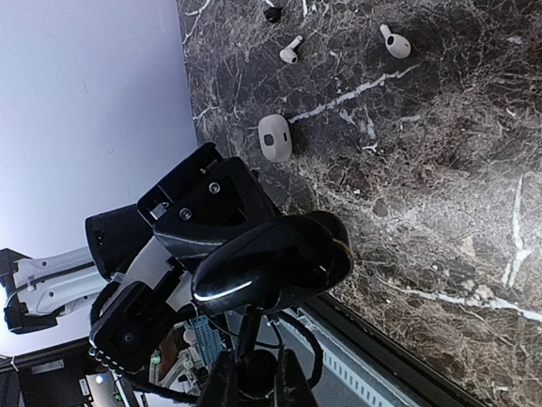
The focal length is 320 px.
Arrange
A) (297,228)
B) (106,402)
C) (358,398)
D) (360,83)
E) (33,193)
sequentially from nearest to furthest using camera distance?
(297,228), (360,83), (358,398), (33,193), (106,402)

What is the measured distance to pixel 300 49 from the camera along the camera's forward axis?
287mm

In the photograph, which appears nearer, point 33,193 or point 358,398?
point 358,398

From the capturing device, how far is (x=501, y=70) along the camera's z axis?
13.7 centimetres

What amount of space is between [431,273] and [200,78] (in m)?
0.496

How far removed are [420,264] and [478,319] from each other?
0.064 m

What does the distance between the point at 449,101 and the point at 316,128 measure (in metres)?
0.147

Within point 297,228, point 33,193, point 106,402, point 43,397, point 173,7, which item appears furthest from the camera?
point 106,402

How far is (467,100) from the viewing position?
163 millimetres

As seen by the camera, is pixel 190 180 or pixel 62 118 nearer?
pixel 190 180

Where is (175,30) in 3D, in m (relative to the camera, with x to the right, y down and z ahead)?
(-0.207, -0.381, 0.616)

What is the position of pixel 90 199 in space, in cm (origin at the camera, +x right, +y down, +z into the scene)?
(-38.9, -0.8, 62.1)

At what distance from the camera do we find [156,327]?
171 millimetres

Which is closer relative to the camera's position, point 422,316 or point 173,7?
point 422,316

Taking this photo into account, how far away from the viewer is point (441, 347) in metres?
0.225

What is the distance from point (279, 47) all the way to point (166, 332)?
28.8 centimetres

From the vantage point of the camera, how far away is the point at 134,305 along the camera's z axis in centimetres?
16.4

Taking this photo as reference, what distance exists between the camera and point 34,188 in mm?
553

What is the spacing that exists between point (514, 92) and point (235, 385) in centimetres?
18.8

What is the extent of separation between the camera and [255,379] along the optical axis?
0.079m

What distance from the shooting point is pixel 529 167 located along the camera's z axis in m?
0.139

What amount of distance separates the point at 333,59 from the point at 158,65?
0.504 metres

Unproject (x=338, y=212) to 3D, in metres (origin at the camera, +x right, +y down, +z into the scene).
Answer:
(0.066, 0.009, 0.309)
